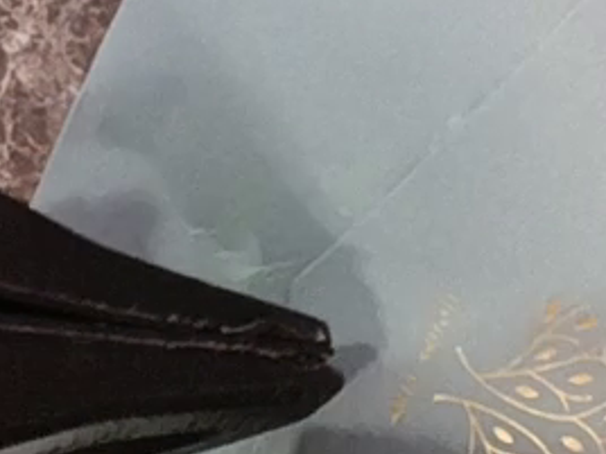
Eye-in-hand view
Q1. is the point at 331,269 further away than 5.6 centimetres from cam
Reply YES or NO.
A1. YES.

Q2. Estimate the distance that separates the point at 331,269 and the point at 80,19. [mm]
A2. 71 millimetres.

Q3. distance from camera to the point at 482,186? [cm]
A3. 9.8 centimetres.

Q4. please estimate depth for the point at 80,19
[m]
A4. 0.137 metres.

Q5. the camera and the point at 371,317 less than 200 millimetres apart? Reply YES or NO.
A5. YES.

